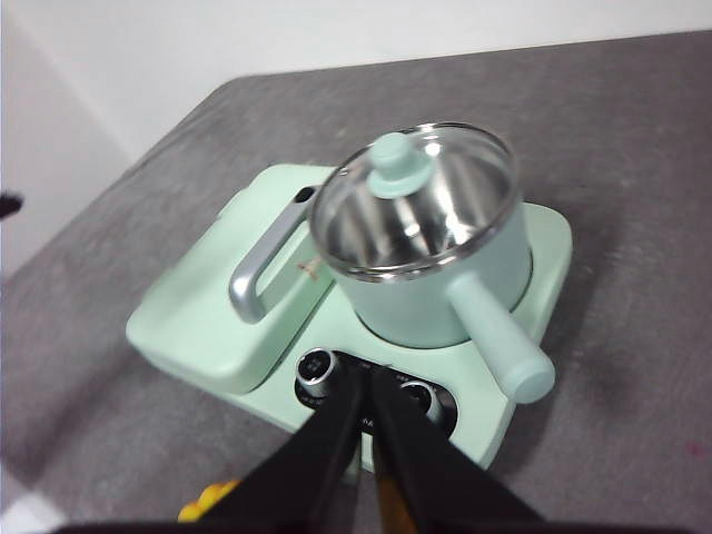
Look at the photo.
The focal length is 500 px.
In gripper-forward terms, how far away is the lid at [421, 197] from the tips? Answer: 26.3 cm.
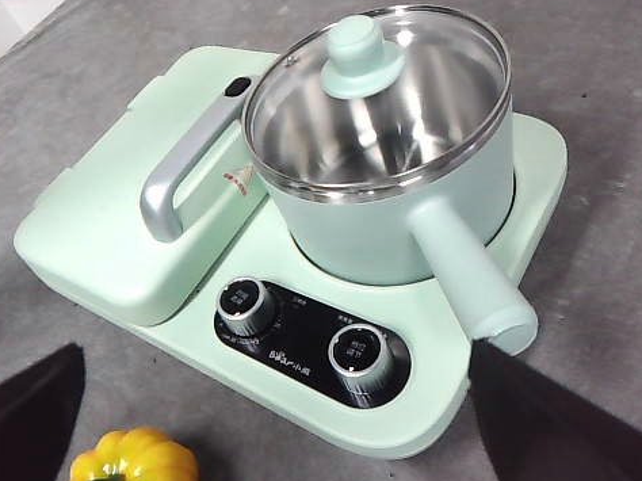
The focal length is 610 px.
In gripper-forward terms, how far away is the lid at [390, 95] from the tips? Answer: 25.9 cm.
